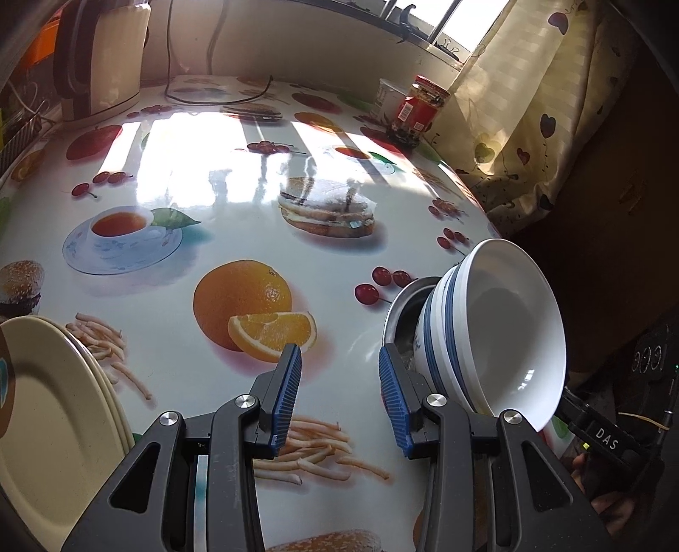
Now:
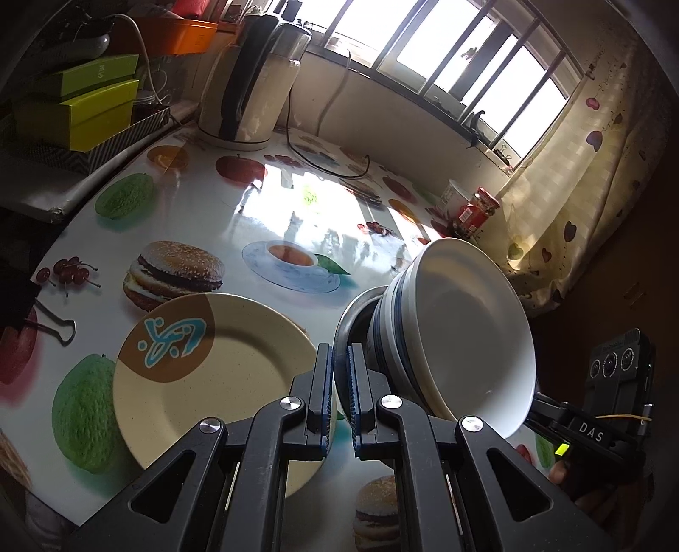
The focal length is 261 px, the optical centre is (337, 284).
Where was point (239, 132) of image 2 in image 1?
[93, 103]
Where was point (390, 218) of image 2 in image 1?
[291, 132]
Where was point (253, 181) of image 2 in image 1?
[102, 149]
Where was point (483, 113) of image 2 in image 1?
[413, 7]
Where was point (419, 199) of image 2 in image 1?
[346, 109]
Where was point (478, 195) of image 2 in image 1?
[417, 85]
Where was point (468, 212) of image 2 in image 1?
[408, 108]
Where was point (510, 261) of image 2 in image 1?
[480, 165]
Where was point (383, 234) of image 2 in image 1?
[274, 152]
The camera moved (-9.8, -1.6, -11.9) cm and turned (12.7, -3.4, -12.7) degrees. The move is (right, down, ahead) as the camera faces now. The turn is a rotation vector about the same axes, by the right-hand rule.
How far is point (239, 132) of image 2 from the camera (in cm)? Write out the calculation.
In image 1: (93, 103)
Lens distortion: too large to triangulate
Depth ≈ 34.9 cm
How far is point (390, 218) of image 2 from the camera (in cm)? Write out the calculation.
In image 1: (291, 132)
Lens distortion: too large to triangulate
Depth ≈ 45.3 cm
